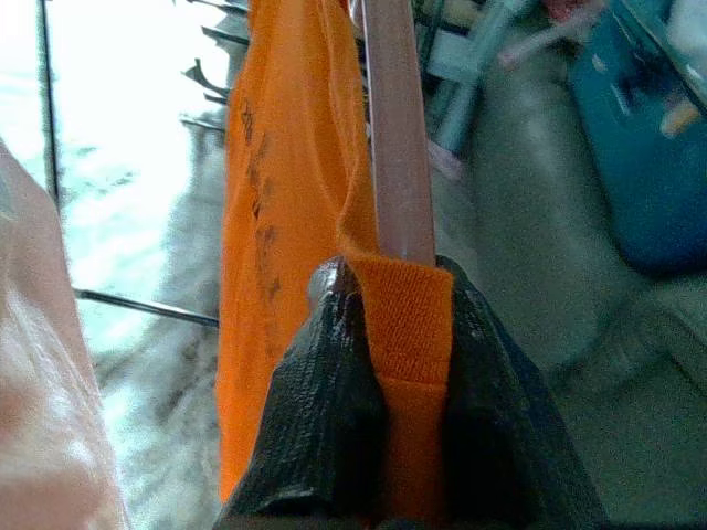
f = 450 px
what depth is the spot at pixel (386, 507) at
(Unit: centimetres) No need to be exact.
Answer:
~6 cm
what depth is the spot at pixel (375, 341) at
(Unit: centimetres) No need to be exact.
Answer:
~6 cm
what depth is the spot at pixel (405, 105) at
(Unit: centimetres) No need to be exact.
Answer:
~8 cm
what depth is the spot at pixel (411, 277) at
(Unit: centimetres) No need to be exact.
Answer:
~6 cm
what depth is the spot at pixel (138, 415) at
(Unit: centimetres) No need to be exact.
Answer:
~77 cm
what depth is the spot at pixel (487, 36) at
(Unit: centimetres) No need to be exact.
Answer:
~123 cm
